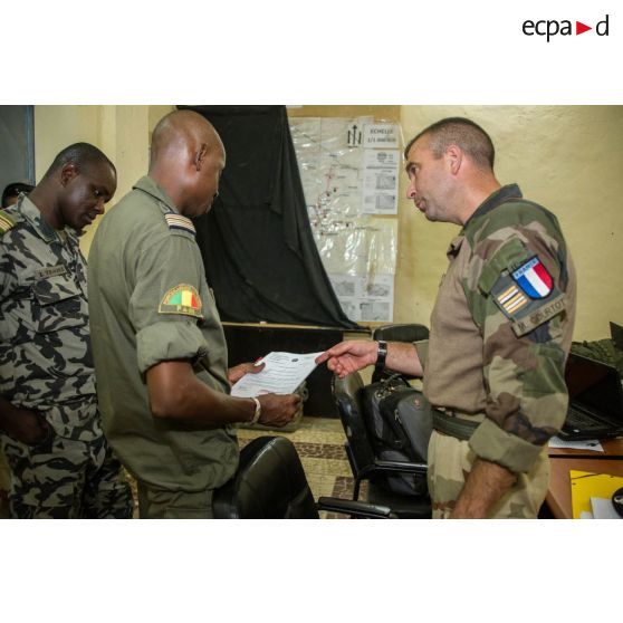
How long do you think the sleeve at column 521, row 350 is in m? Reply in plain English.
close to 0.42 metres
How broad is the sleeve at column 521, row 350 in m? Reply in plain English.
I'd put it at 0.15 metres.
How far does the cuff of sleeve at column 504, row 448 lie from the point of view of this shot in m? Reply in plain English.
Roughly 1.43 metres from the viewpoint.
